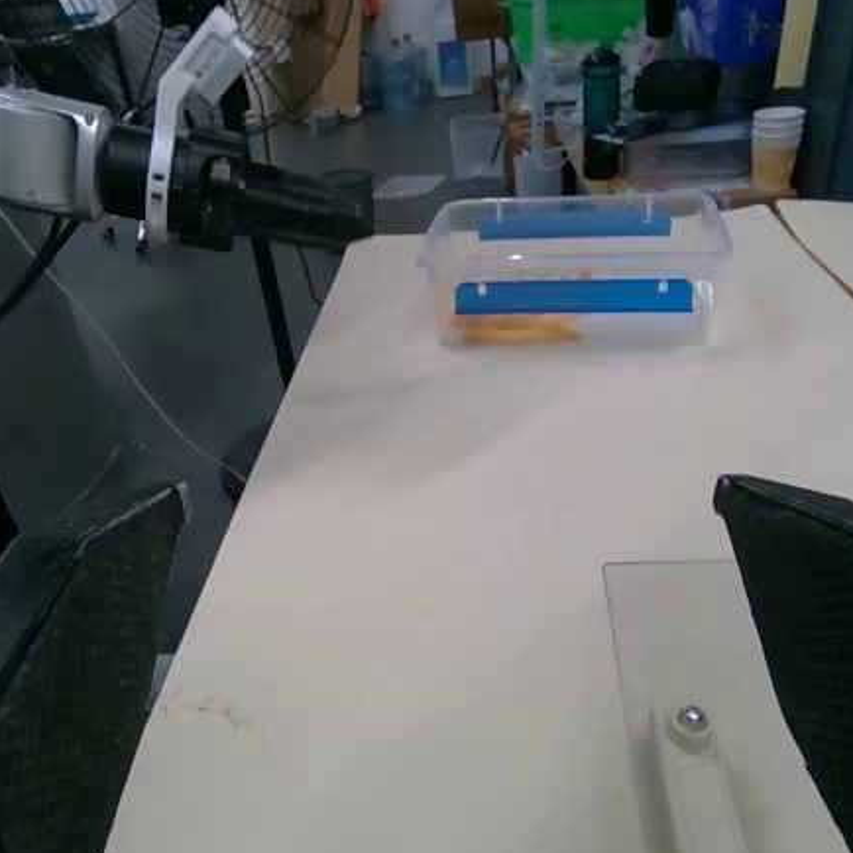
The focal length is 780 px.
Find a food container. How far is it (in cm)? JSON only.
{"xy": [616, 268], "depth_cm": 46.7}
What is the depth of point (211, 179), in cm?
38.3
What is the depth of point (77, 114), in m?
0.369
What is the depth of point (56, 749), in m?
0.064
